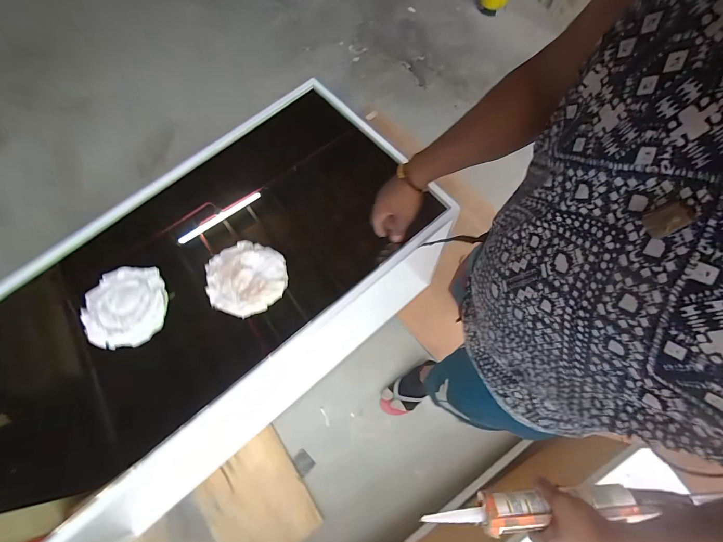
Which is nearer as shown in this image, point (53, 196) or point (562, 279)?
point (562, 279)

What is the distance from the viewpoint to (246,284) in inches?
29.96

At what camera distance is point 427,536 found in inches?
40.20

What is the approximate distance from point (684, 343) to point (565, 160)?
0.146 meters

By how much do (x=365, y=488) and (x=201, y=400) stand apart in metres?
1.400

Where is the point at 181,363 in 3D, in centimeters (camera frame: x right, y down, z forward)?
(-116.1, 60.0, 213.8)

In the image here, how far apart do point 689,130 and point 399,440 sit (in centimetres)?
121.1

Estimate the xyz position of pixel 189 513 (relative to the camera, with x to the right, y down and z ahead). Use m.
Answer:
(-0.595, 0.837, 1.145)

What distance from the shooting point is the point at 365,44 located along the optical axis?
1902 millimetres

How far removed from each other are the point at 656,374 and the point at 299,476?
1225 mm

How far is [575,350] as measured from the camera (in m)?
0.279

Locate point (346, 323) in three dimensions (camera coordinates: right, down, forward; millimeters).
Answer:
(-61, 206, 1306)

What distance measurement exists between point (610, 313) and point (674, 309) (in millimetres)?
42

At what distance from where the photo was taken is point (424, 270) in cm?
128.8

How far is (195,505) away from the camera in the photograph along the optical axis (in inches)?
45.80

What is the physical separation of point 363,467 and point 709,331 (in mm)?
1203

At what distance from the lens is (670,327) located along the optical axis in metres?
0.195

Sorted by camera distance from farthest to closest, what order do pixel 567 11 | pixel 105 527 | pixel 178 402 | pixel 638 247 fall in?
pixel 178 402 → pixel 567 11 → pixel 105 527 → pixel 638 247

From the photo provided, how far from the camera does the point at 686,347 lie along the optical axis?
189mm

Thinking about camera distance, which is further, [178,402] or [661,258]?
[178,402]

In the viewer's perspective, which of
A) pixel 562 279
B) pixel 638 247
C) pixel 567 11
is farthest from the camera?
pixel 567 11

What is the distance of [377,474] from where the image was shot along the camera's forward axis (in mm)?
1155

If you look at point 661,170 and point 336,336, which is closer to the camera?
point 661,170
